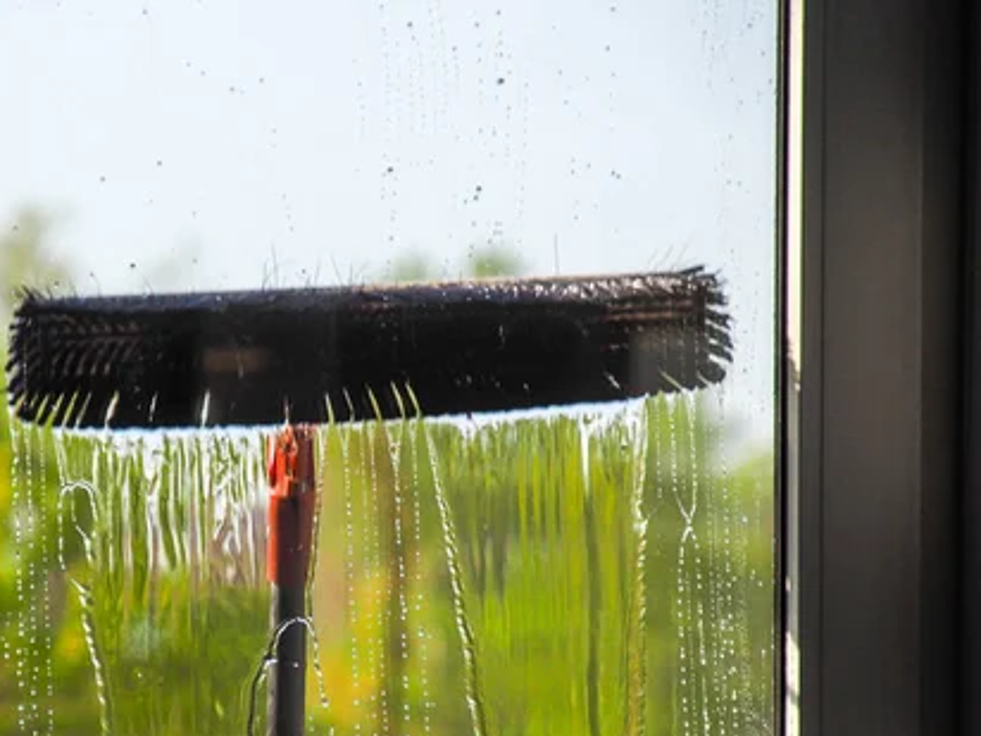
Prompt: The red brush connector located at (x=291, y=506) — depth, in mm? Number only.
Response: 1143

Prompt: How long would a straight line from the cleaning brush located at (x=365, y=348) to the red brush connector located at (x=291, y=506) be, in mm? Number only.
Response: 96

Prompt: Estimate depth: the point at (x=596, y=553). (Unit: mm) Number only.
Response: 1199

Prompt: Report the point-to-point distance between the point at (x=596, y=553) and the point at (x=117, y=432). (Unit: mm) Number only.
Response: 293

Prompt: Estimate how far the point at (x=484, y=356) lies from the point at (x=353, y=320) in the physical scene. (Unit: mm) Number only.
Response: 77

